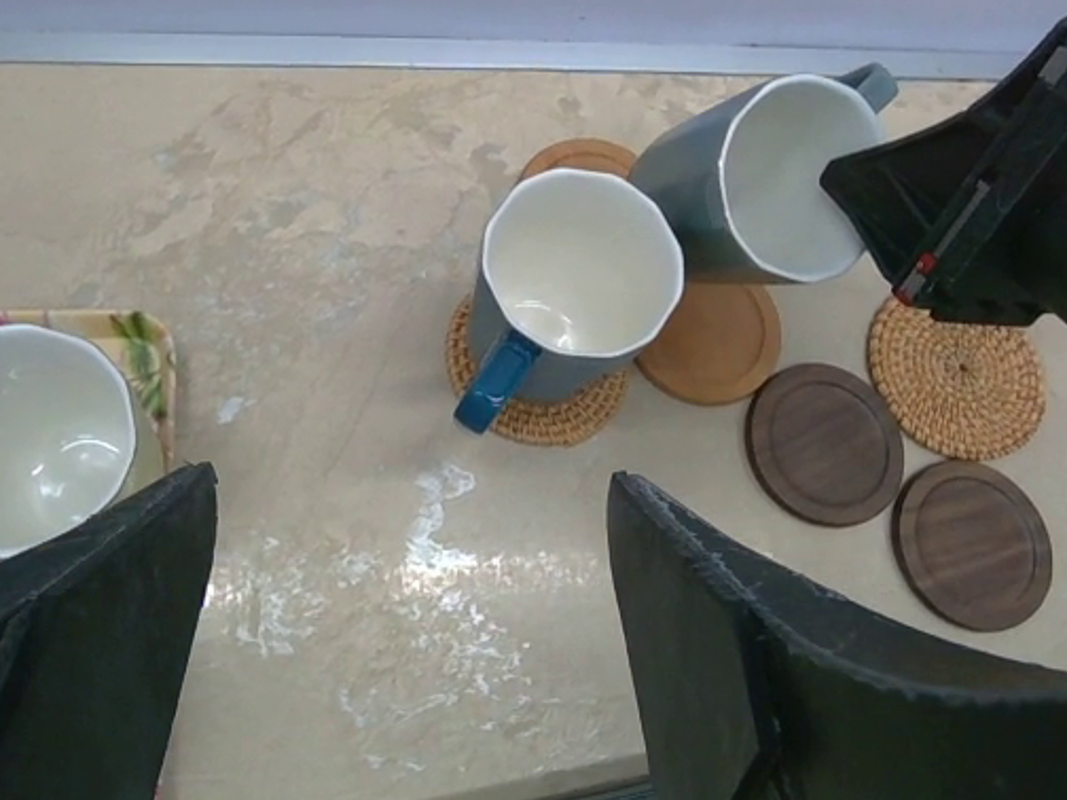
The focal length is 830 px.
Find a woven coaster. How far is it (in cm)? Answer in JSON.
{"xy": [962, 388], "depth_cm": 46.7}
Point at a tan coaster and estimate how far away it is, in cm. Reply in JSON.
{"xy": [566, 422], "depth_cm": 43.1}
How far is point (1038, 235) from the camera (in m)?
0.256
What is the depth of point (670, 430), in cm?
44.2
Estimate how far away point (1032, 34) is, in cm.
56.4
